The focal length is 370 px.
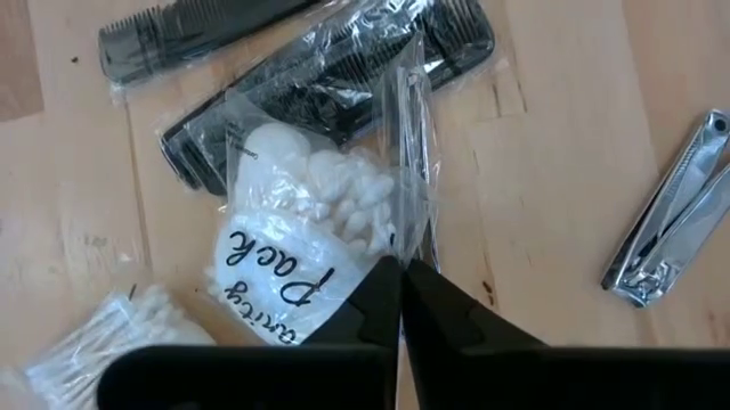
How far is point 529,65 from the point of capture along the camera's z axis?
151 millimetres

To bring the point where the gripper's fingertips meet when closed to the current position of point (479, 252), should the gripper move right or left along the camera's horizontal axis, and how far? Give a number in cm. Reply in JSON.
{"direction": "right", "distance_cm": 3.6}

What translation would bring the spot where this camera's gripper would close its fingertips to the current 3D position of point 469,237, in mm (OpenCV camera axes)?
(32, -6, 43)

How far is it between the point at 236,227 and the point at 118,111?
102 mm

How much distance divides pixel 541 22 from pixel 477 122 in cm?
4.9

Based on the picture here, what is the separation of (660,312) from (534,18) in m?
0.127

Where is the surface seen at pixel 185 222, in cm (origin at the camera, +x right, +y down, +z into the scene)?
(-8.2, 0.7, 16.6)

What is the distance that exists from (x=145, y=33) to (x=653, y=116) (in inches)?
8.73

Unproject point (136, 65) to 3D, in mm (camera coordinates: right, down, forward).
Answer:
(-106, -65, 169)

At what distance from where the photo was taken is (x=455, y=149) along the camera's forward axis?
0.504 ft

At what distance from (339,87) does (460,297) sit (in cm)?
10.6

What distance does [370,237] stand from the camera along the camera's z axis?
0.117m

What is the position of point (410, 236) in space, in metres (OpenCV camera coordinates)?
(0.013, 0.009, 0.114)

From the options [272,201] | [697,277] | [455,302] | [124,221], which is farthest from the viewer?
[124,221]

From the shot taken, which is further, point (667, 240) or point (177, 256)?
point (177, 256)

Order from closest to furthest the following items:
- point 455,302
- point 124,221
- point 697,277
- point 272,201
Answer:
1. point 455,302
2. point 272,201
3. point 697,277
4. point 124,221

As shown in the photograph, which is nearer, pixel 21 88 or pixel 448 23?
pixel 448 23

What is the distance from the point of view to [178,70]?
0.169 metres

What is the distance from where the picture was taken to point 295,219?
118 mm

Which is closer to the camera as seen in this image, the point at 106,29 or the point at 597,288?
the point at 597,288

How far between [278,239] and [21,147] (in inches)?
6.13

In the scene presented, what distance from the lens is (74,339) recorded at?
0.522ft

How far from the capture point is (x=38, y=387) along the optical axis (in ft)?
0.536

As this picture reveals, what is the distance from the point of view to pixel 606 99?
0.147 m

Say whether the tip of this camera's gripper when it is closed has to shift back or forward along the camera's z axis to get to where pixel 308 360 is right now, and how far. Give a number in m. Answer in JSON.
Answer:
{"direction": "back", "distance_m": 0.074}

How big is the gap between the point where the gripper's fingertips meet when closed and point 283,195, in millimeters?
45

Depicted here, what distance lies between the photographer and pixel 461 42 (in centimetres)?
15.0
